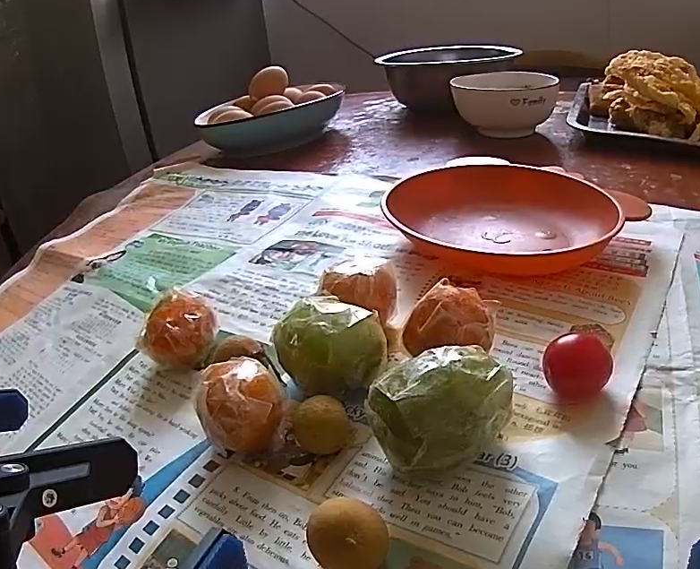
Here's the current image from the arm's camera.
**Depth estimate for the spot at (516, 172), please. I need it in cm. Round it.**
The depth is 38 cm.

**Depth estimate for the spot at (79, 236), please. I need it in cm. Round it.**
Its depth is about 53 cm.

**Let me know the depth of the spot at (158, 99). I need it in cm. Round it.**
It's roughly 101 cm from the lens.

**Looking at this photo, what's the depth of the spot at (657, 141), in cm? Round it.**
Roughly 46 cm from the viewpoint.

